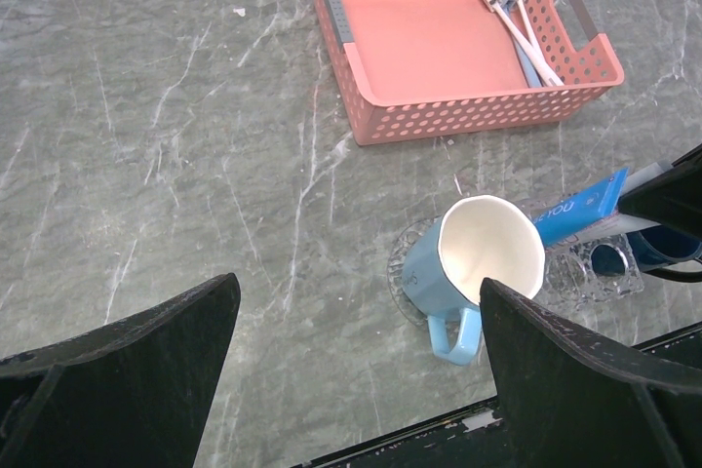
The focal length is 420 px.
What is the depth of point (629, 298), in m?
0.452
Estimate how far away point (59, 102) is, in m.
0.359
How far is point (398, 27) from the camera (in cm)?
48.1
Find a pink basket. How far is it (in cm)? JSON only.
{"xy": [429, 72], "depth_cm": 47.4}
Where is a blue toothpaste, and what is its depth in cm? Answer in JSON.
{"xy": [581, 210], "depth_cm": 29.7}
